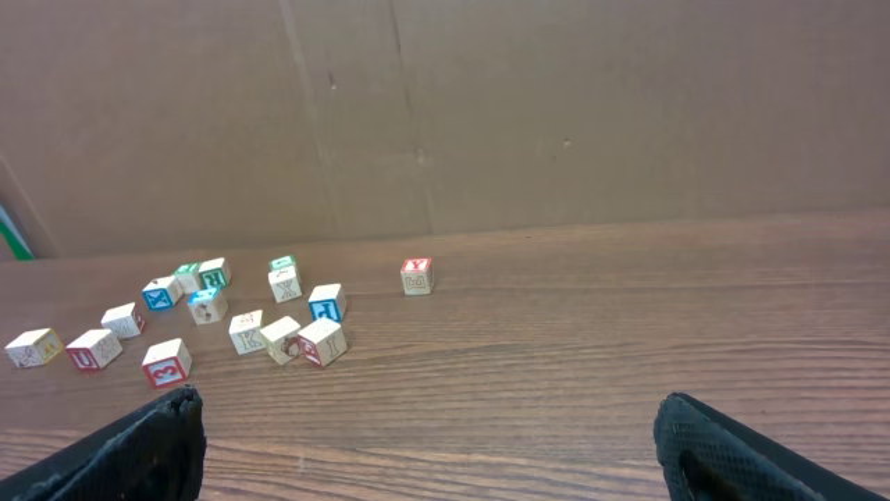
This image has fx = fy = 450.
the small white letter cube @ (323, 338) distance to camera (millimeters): 410
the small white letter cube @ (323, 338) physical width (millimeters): 44
